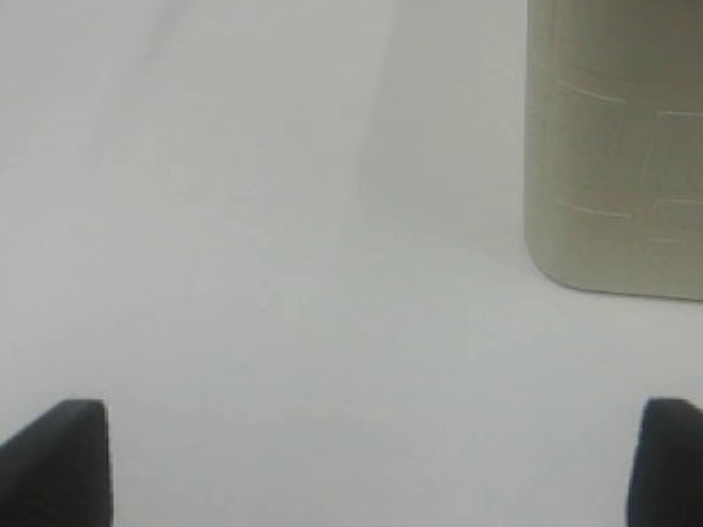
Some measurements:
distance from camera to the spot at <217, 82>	543 millimetres.
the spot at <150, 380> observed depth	417 millimetres.
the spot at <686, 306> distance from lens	424 millimetres.
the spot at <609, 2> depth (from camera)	290 millimetres.
